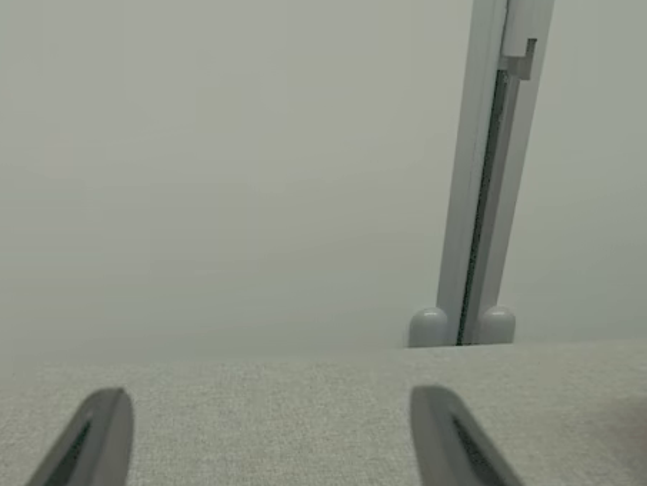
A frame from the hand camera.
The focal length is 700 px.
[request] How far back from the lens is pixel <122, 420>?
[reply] 9.6 centimetres
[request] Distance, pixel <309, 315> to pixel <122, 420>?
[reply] 61.4 centimetres
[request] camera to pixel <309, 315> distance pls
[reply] 70.7 centimetres
